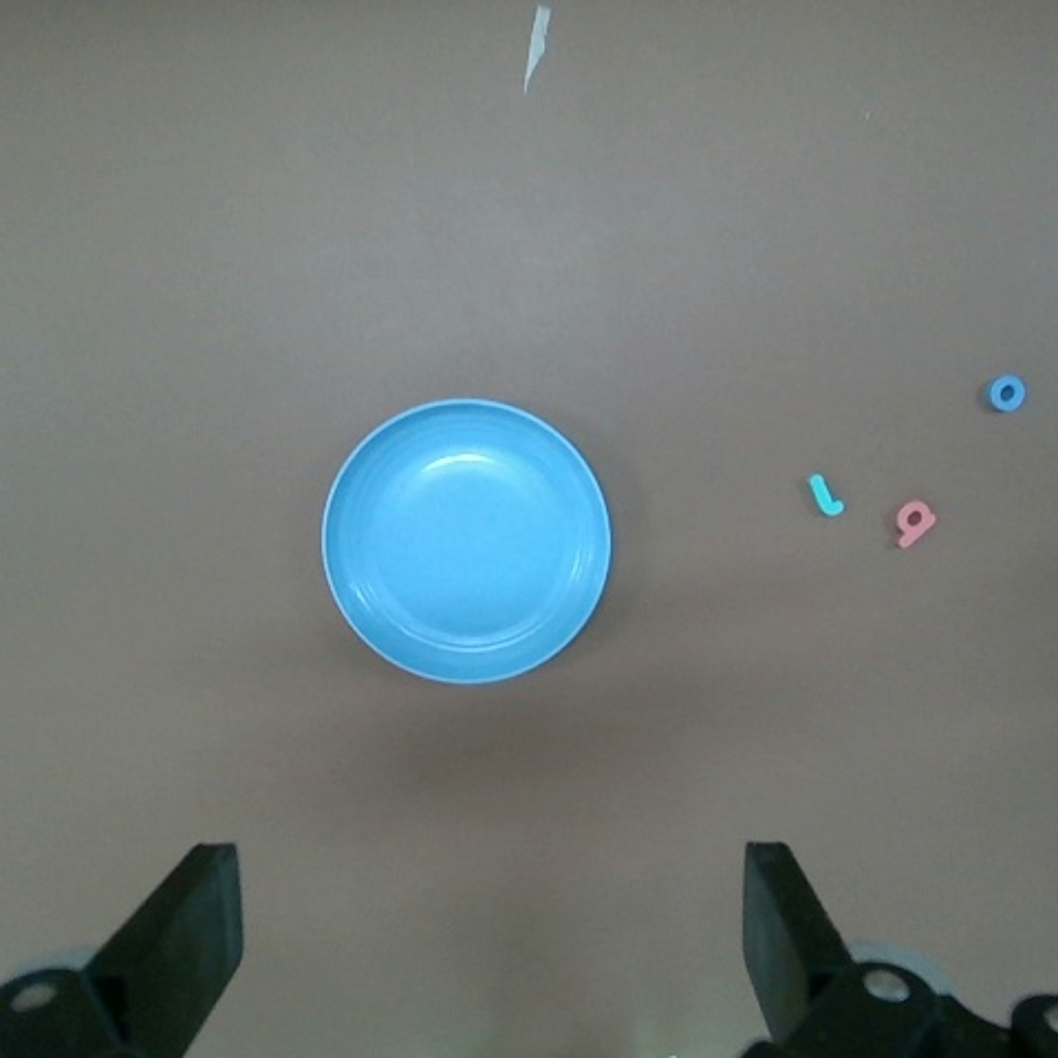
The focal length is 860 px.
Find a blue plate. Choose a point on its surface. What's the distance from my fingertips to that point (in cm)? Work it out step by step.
Where the fingertips would meet: at (495, 861), depth ≈ 16.4 cm
Blue plate: at (466, 527), depth ≈ 60.2 cm
Forward = object depth - fingertip depth = 60.2 - 16.4 = 43.8 cm
Right of the fingertips ≈ -4.8 cm
Down from the fingertips ≈ -7.0 cm
Total distance = √(forward² + right² + down²) = √(43.8² + (-4.8)² + (-7.0)²) = 44.6 cm
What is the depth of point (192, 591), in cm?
60.7
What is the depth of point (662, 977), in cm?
66.6
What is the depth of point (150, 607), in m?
0.608
